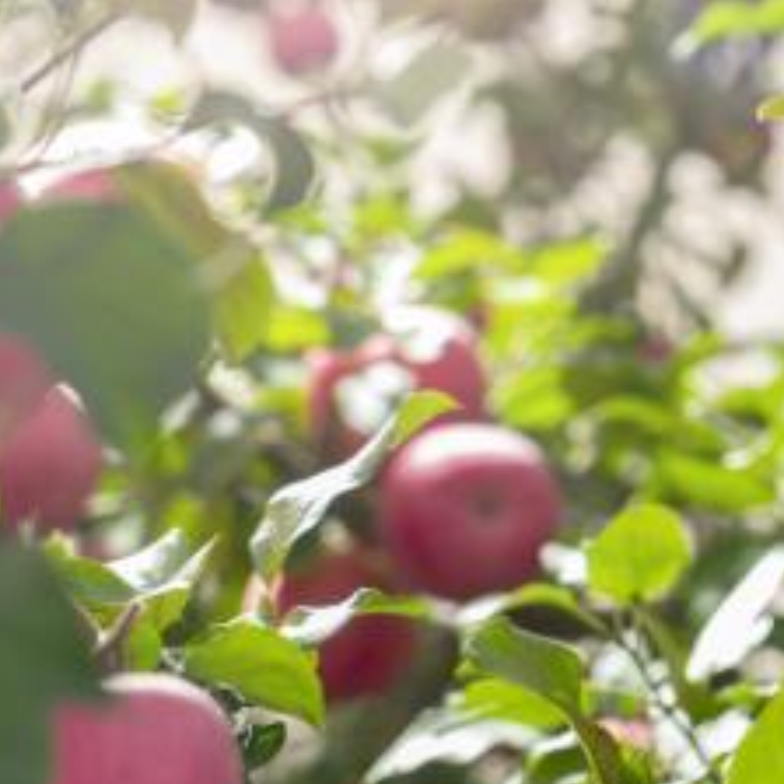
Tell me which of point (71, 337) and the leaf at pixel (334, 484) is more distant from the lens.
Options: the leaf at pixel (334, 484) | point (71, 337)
the leaf at pixel (334, 484)
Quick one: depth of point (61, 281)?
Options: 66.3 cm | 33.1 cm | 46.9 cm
66.3 cm
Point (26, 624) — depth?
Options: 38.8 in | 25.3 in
25.3 in
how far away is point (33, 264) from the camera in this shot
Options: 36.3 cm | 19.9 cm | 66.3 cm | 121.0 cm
66.3 cm
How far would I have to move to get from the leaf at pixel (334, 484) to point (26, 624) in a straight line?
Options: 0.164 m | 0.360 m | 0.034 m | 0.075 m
0.360 m
